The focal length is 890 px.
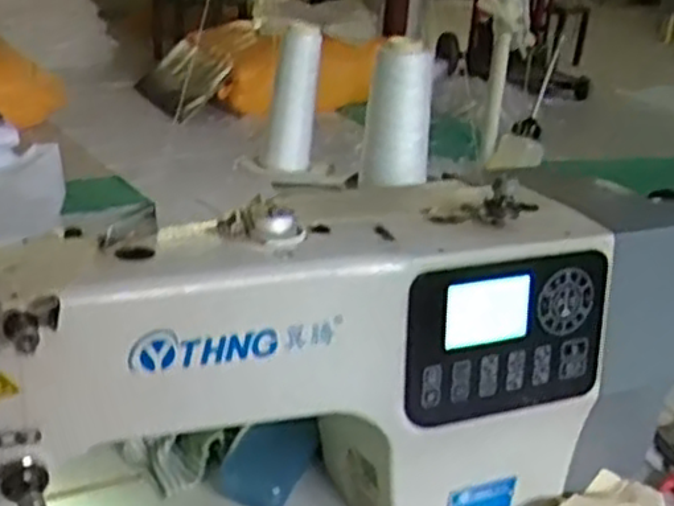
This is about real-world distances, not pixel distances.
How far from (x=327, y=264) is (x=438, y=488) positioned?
7.72 inches

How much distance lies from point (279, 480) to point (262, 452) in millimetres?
24

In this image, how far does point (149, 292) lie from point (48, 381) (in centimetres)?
6.7

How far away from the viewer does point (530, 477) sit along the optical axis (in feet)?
2.162

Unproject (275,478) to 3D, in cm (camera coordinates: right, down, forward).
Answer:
(-4.4, 16.2, 64.7)

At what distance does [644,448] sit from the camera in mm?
755

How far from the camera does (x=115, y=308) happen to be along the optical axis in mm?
461

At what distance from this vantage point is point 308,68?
1.008 m

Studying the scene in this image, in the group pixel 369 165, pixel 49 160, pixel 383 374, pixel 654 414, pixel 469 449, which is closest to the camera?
pixel 383 374

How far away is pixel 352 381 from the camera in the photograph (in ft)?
1.788

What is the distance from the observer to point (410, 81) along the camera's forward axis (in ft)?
3.160

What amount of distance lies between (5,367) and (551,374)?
0.349 meters

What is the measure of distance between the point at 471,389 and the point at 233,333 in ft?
0.557

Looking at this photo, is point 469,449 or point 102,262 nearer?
point 102,262

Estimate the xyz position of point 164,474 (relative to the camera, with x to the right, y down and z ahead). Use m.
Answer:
(-0.130, 0.167, 0.679)

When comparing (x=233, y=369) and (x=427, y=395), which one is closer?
(x=233, y=369)

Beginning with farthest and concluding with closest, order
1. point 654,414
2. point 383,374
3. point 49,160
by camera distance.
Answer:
point 49,160, point 654,414, point 383,374

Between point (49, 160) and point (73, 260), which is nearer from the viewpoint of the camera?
point (73, 260)

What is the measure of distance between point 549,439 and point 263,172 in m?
0.541

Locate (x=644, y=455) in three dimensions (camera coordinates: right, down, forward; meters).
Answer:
(0.257, 0.169, 0.754)

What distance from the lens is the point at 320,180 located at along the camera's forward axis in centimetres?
104.7

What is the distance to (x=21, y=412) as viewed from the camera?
46.0cm

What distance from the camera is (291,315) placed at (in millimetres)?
512
